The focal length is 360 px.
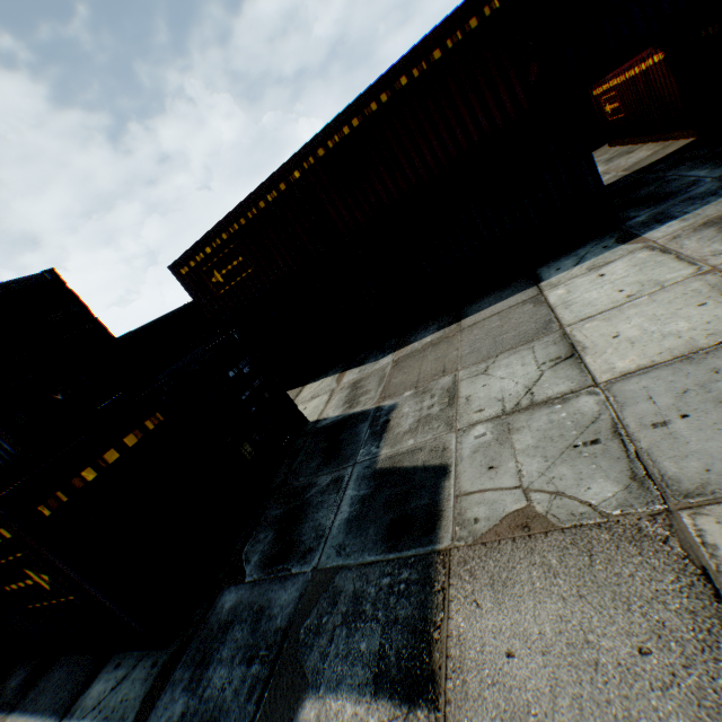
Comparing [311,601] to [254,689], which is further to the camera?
[311,601]

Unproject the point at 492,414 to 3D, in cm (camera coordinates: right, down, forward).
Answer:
(196, 80, 538)

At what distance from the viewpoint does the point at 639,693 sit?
7.32ft

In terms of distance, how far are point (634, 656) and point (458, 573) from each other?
146cm

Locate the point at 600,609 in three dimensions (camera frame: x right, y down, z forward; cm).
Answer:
(178, 185, 269)

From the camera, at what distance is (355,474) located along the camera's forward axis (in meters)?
6.12

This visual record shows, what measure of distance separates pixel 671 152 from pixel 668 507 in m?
13.4

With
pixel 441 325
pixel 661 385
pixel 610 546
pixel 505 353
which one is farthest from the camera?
pixel 441 325

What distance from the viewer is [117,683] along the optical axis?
5098 mm

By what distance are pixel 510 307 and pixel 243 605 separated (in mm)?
7619

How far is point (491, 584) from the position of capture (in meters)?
3.29

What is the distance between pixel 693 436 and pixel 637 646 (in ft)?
6.58

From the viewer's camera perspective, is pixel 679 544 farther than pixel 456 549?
No

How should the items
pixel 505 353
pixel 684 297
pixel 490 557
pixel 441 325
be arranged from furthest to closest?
pixel 441 325 → pixel 505 353 → pixel 684 297 → pixel 490 557

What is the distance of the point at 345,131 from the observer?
959cm

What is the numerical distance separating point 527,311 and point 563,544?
541 centimetres

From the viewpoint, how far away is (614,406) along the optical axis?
166 inches

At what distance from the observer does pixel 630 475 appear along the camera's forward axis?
341cm

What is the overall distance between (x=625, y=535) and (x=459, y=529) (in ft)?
5.06

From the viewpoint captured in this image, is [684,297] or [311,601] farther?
[684,297]

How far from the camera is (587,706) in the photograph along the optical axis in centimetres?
231

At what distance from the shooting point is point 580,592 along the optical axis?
2850mm

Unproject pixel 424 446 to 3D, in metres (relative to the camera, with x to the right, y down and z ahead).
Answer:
(1.00, 1.34, 5.68)
